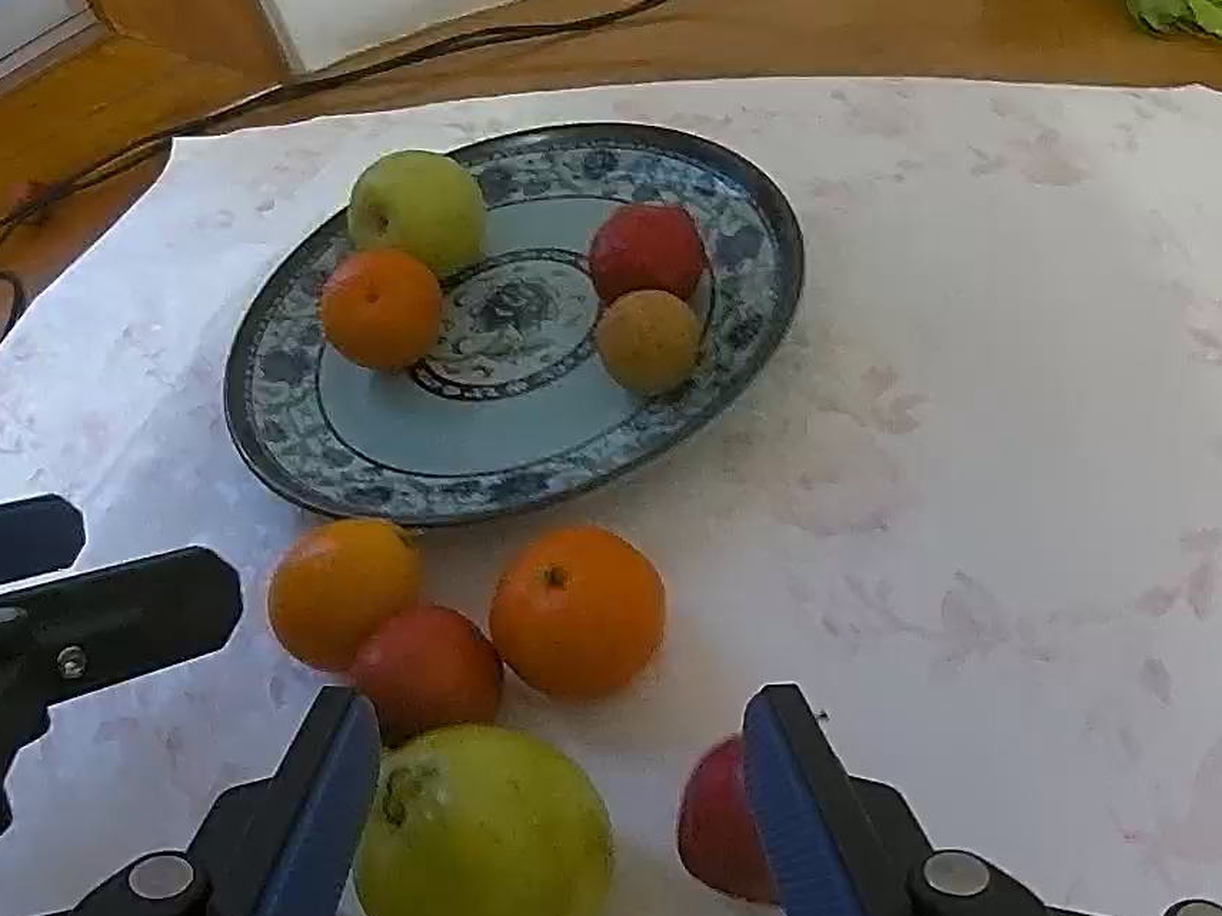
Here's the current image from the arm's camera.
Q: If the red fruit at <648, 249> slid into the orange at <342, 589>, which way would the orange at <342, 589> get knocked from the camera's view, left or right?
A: left
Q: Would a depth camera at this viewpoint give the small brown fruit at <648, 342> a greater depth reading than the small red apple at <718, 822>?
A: yes
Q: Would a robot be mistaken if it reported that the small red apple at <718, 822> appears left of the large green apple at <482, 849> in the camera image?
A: yes
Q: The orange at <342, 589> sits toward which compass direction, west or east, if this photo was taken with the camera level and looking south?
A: east
